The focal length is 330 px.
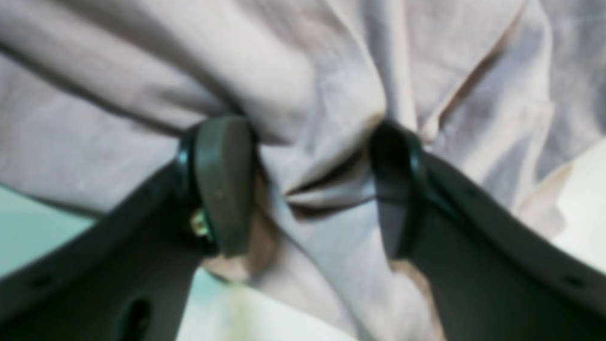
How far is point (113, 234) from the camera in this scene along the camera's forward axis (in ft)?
0.21

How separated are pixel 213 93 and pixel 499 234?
0.283 feet

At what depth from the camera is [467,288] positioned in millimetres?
71

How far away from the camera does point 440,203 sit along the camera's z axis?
0.08m

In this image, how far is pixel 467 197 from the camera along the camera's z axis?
74mm

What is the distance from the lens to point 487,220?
0.221ft

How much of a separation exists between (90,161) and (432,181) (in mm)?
100

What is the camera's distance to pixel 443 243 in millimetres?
78

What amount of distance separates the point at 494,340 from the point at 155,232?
7.5 cm

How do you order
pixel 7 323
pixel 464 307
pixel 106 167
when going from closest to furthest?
pixel 7 323, pixel 464 307, pixel 106 167

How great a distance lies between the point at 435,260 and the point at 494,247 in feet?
0.07

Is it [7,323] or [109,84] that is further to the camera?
[109,84]

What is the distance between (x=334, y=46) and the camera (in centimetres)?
10.0

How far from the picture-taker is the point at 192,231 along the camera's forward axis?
0.284 ft

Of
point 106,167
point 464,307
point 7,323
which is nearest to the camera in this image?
point 7,323

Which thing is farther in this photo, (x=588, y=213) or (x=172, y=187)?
(x=588, y=213)

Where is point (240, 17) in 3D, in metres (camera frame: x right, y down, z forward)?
(-0.018, -0.045, 0.098)

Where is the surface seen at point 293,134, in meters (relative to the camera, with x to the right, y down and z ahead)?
(-0.003, -0.011, 0.103)

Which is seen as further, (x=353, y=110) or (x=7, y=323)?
(x=353, y=110)

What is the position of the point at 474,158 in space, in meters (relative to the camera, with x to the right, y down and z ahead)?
(0.061, -0.004, 0.115)

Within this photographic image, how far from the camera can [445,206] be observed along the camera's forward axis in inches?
2.98

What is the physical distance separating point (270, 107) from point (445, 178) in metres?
0.05

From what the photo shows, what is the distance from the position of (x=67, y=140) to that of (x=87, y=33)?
3.3 centimetres
